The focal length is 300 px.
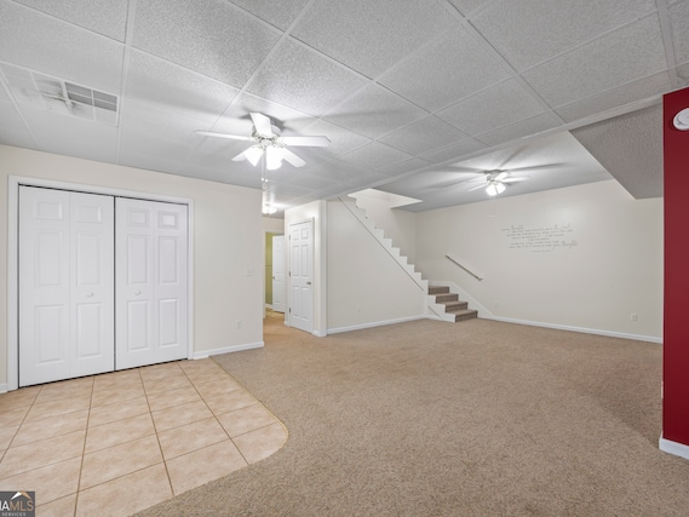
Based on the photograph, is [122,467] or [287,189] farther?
[287,189]

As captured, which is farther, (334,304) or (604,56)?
(334,304)

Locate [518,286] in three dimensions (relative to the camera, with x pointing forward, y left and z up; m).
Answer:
(6.32, -3.74, -0.60)

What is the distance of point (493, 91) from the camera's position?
210 cm

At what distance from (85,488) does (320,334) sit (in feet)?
12.5

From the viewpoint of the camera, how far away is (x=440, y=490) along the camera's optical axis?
1670 mm

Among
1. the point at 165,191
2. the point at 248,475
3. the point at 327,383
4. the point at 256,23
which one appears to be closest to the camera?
the point at 256,23

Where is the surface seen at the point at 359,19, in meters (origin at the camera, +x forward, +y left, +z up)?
(1.50, -0.07, 1.21)

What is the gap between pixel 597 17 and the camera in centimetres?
148

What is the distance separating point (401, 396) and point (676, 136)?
2.94m

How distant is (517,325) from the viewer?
6.21 metres

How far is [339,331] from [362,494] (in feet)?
13.4

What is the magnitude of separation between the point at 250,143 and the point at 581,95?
282 cm

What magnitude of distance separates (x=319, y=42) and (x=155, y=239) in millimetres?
3439

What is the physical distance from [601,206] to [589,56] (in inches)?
186

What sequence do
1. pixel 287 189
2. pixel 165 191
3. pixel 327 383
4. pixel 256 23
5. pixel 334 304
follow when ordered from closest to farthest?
pixel 256 23, pixel 327 383, pixel 165 191, pixel 287 189, pixel 334 304

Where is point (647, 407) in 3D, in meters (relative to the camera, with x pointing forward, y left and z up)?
(2.63, -2.71, -1.34)

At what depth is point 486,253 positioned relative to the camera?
684 centimetres

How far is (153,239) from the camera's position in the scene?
12.9 feet

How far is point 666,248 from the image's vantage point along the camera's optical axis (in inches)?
82.2

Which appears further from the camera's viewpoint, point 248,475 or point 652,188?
point 652,188

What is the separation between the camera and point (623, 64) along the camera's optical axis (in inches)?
71.2

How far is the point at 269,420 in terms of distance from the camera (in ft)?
8.10
